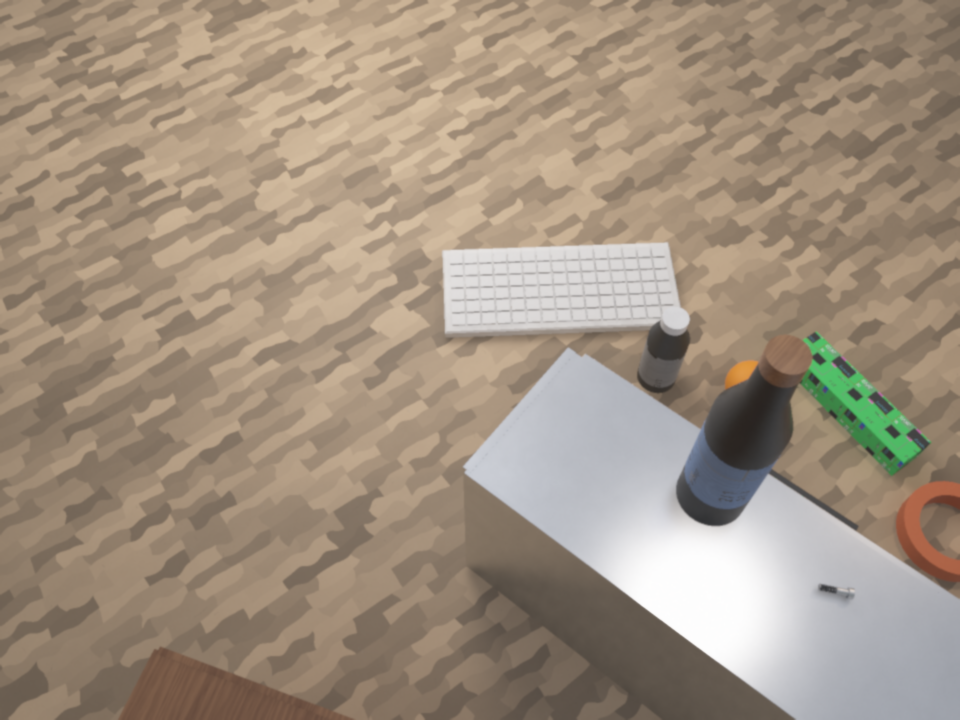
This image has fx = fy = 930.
Give the 3D distance separating point (415, 514) and the keyboard near (557, 289). Give it in meters.
Answer: A string stretched from point (415, 514) to the keyboard near (557, 289) would measure 0.346 m.
Report the depth value at the bottle near (743, 436). Give it in meters.
Answer: The bottle near (743, 436) sits 0.655 m from the camera.
What is the distance between the camera and point (472, 302)? Give it in meters.
Answer: Measured from the camera, point (472, 302) is 1.184 m away.
What depth does the camera see the box near (861, 408) at? Give it in meters.
Answer: The box near (861, 408) lies at roughly 1.085 m from the camera.
I want to know how far the keyboard near (557, 289) is from the camera. Give it in meters.
Answer: As far as I can tell, the keyboard near (557, 289) is 1.195 m from the camera.
